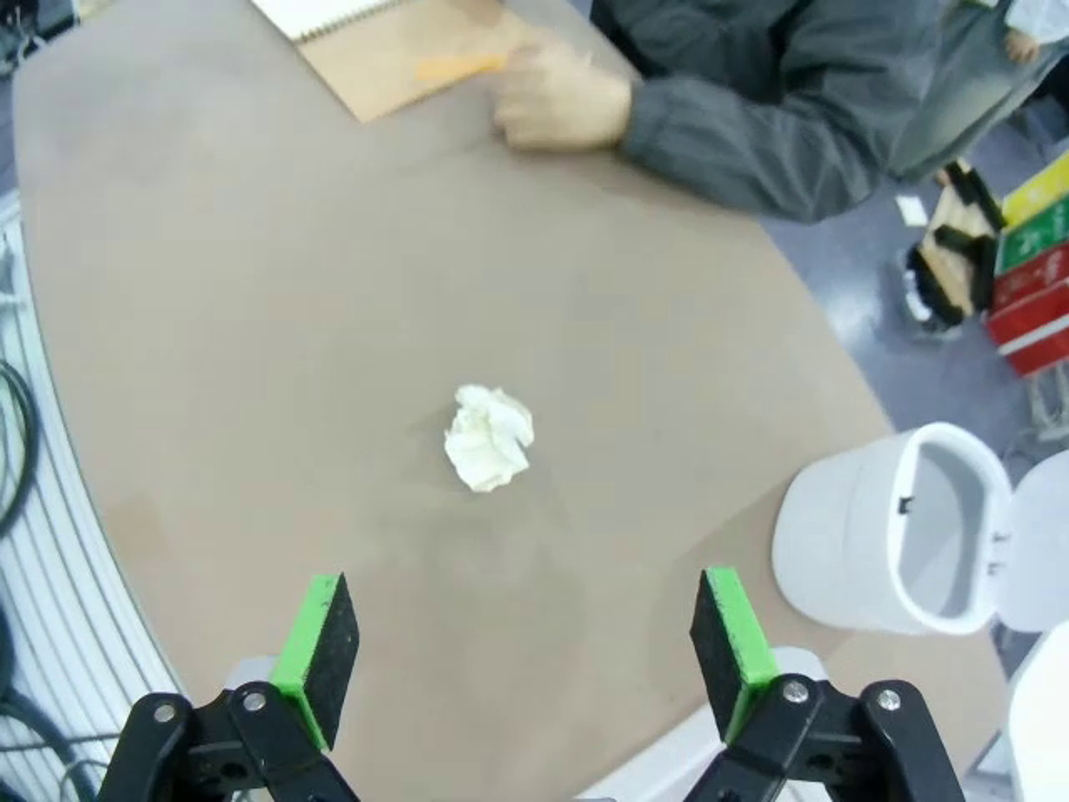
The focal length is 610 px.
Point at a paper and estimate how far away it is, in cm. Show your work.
Location: (491, 430)
Edges: (480, 492), (495, 390)
Size in pixels = sqrt((495 - 480)**2 + (492 - 390)**2) = 103 px
Real size ~ 6.9 cm
Depth = focal length * real size / size in pixels = 610 * 6.9 / 103 = 40.9 cm
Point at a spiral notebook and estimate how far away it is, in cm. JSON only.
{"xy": [364, 45], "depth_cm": 48.8}
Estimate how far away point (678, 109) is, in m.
0.443
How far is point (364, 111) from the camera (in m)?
0.470
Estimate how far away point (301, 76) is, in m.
0.472
